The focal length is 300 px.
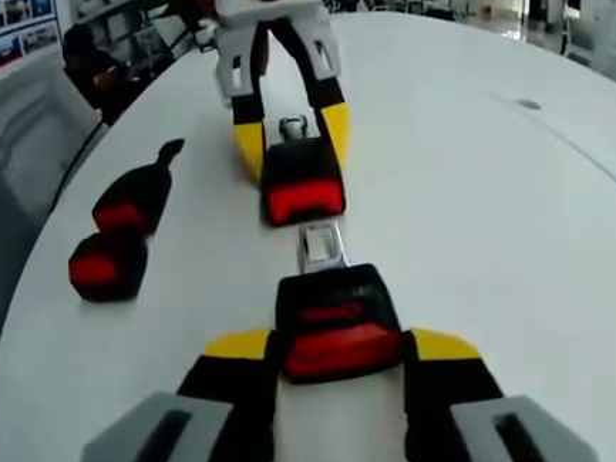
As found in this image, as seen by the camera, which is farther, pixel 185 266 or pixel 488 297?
pixel 185 266

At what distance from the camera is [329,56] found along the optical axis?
0.198 metres

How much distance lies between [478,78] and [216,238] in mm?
444

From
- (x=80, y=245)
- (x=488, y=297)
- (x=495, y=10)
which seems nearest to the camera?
(x=488, y=297)

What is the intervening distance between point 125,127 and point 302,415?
0.472m

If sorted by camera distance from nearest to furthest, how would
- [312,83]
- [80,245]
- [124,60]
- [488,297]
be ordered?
[488,297] → [80,245] → [312,83] → [124,60]

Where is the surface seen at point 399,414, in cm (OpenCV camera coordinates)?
(3.6, 7.7, 10.4)

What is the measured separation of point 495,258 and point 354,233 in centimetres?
8.7

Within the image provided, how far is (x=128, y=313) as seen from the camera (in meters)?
0.155

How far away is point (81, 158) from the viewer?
35.9 cm

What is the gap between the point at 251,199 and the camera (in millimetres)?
217

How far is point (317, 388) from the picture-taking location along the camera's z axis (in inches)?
4.67

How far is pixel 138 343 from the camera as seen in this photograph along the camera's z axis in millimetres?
141

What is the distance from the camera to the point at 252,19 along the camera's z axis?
0.176 meters

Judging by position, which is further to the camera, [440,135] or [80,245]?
[440,135]

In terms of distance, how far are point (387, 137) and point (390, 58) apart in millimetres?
326

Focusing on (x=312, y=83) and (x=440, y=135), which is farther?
(x=440, y=135)

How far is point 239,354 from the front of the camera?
0.090m

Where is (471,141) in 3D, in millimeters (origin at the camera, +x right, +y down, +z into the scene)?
(152, -81, 241)

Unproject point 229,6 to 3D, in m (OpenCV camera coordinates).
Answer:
(-0.056, -0.146, 0.154)

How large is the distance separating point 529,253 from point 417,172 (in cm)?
10.5

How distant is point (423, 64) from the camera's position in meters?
0.438

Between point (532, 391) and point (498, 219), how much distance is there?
115 mm
